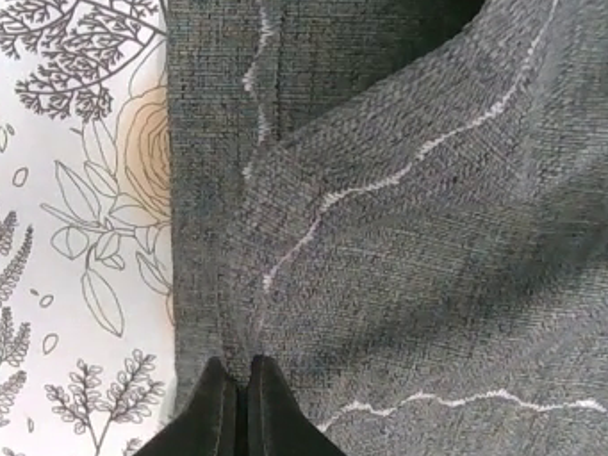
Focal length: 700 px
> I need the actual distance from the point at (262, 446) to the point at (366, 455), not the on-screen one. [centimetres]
Just about 10.8 cm.
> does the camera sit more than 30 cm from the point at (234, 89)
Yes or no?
No.
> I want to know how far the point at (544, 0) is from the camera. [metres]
Roughly 0.156 m from the viewpoint.
